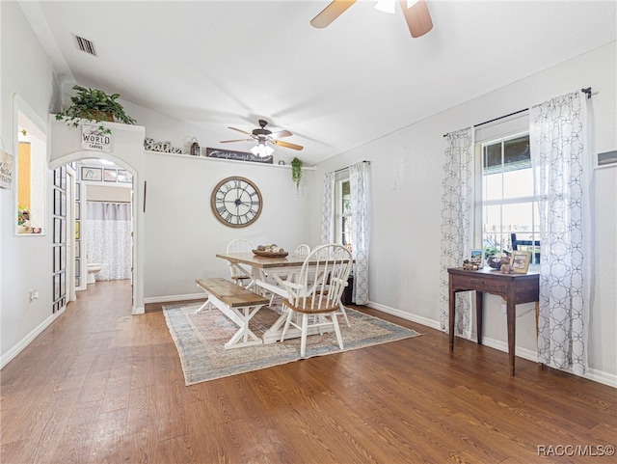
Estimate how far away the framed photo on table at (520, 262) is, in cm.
268.4
